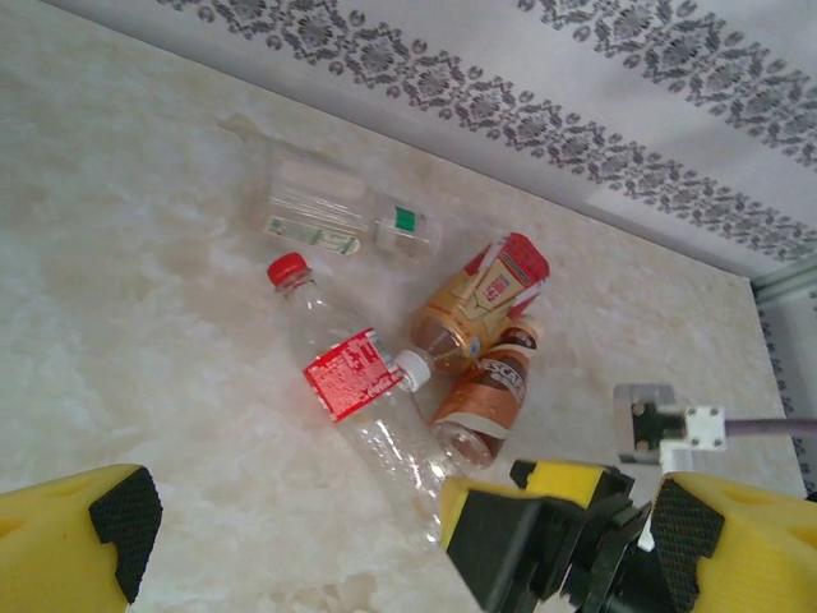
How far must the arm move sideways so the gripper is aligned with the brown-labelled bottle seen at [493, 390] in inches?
2.8 inches right
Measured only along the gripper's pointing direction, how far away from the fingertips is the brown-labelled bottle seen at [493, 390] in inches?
about 10.2 inches
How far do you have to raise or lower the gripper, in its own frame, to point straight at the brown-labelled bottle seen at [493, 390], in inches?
6.2 inches down
